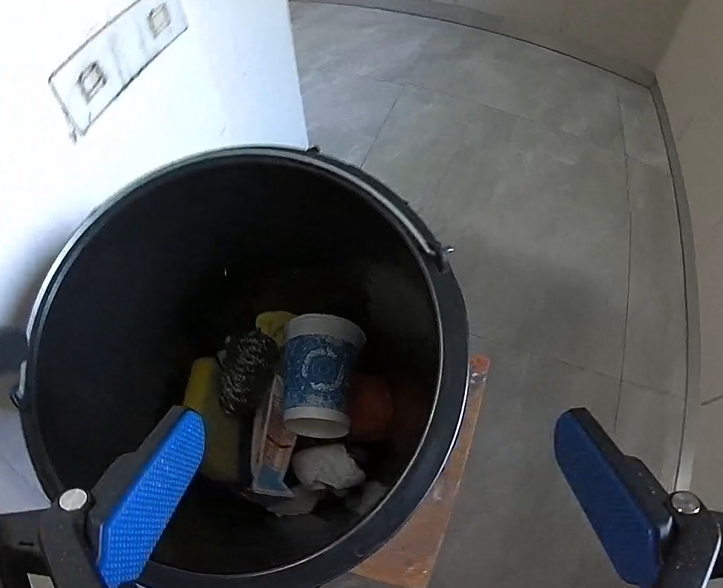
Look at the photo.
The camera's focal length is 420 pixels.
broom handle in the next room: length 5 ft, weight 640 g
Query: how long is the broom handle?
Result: 5 ft
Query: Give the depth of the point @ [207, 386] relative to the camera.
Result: 35.3 centimetres
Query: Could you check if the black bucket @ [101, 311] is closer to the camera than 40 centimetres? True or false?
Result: true
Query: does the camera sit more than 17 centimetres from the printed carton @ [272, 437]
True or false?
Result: true
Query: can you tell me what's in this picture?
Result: a black bucket with a paper cup, a dark scourer and other bits of rubbish in it, seen from above between two blue gripper fingers over a grey tiled floor.
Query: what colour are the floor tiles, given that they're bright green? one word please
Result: grey
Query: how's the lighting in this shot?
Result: it's uneven, with the inside of the bucket quite dark and the white surface at the top left very bright.
